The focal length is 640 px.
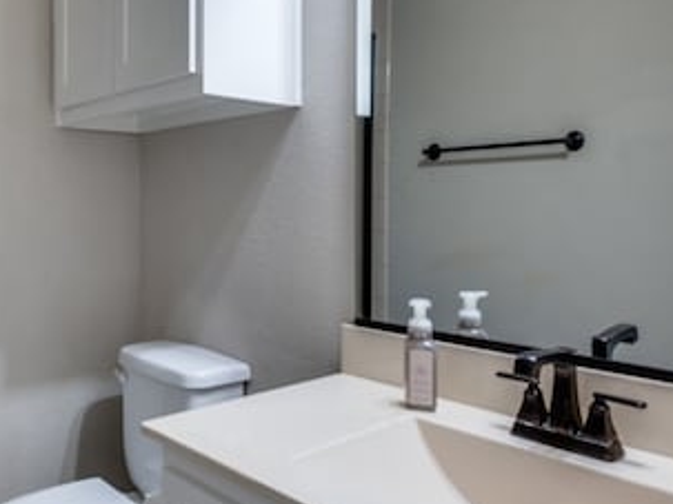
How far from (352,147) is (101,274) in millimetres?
917

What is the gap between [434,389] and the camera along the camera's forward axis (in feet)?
3.80

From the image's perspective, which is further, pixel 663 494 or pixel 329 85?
pixel 329 85

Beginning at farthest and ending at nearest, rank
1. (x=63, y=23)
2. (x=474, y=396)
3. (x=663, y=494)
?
(x=63, y=23), (x=474, y=396), (x=663, y=494)

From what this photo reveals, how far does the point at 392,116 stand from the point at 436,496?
73cm

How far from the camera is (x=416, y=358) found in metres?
1.17

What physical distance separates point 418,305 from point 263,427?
0.37 m

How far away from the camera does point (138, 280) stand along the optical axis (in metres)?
1.92

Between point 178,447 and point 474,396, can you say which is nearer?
point 178,447

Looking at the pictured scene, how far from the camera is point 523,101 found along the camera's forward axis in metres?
1.21

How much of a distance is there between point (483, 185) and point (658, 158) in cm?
29

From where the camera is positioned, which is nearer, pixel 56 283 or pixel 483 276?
pixel 483 276

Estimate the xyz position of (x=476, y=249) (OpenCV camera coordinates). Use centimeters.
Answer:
(24, -1, 126)

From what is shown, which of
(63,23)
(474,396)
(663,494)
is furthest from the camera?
(63,23)

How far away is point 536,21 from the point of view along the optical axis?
3.90ft

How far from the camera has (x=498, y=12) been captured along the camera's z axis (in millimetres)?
1236

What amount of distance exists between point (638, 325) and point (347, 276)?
53cm

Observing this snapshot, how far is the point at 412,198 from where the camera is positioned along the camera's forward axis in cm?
133

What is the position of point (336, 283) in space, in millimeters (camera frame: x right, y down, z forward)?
(-12, 66, 1406)

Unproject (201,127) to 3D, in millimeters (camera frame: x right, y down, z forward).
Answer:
(-373, -339, 1681)

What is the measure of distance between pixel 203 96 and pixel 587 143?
70cm

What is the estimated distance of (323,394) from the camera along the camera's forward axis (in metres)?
1.22

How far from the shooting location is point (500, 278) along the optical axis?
4.05 ft
